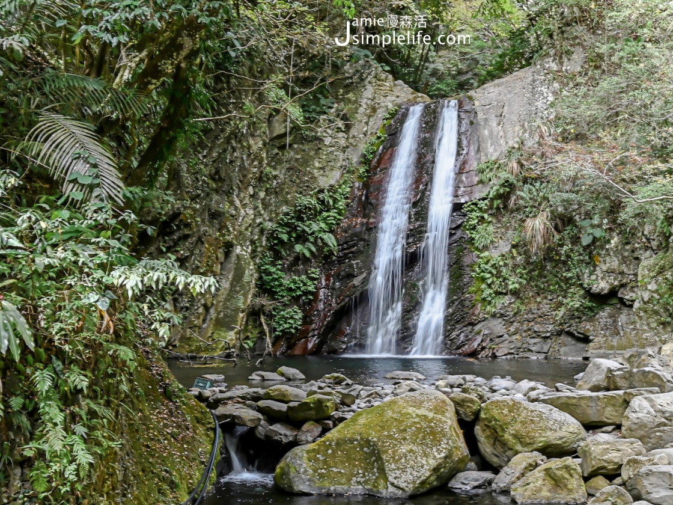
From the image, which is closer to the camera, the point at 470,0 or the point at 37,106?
the point at 37,106

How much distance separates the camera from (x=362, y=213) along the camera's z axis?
14598 mm

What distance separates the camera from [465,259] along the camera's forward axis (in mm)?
13180

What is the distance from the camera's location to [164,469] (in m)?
4.07

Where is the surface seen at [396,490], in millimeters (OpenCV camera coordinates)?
(483, 1906, 4754)

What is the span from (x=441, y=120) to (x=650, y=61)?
5.31m

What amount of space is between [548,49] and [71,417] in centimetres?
1513

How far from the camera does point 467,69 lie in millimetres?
19919

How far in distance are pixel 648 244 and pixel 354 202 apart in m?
6.81

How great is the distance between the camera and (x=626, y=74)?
11.7 m

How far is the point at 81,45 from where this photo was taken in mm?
5124

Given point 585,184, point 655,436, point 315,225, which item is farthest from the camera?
point 315,225

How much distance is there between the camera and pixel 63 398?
312 cm

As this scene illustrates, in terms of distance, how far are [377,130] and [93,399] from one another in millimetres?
13583

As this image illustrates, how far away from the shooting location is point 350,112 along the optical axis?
16.4m

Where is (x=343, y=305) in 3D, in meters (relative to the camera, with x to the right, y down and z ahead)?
(0.17, 1.17, 13.16)

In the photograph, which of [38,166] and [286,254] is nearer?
[38,166]

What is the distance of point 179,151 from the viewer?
987cm

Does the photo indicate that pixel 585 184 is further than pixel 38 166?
Yes

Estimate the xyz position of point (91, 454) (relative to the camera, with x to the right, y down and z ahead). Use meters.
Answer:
(-1.23, 1.01, 3.11)

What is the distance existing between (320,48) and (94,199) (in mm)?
9714

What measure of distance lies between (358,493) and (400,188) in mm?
10381

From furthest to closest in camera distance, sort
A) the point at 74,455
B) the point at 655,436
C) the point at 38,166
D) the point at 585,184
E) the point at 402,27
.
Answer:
the point at 402,27 → the point at 585,184 → the point at 655,436 → the point at 38,166 → the point at 74,455
